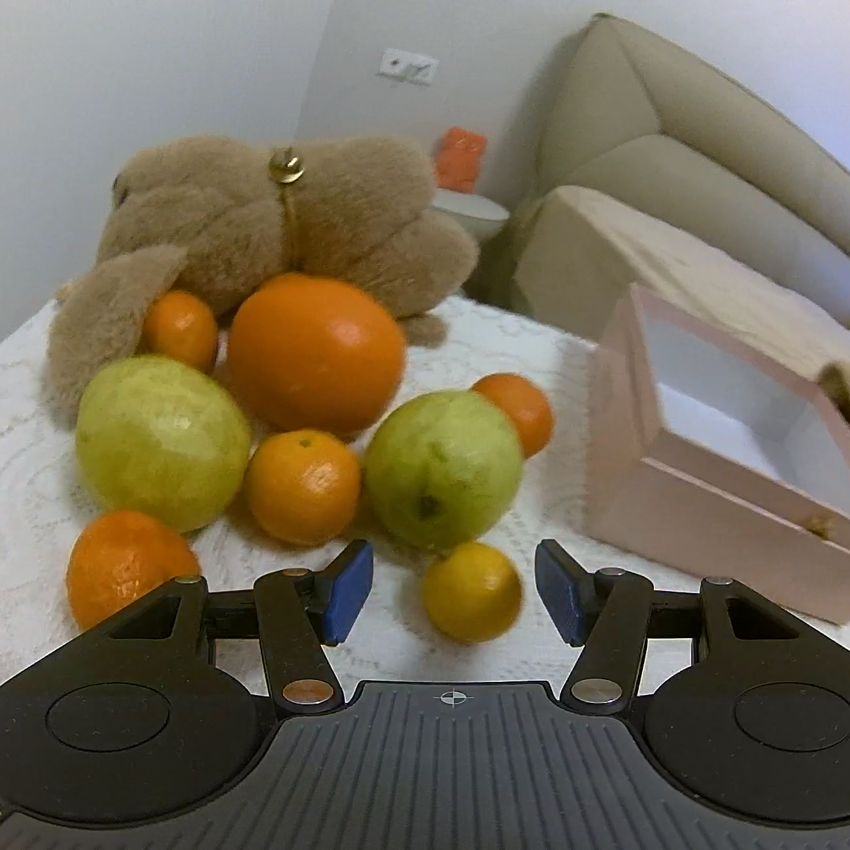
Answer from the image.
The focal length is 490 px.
The small yellow-orange citrus has a width of 3.5 cm.
From the image, the width of the mandarin is estimated at 4.1 cm.
Comparing how far the brown plush toy and the mandarin are from the camera, the farther is the brown plush toy.
Along the camera's viewing axis, the large orange is 18.3 cm out.
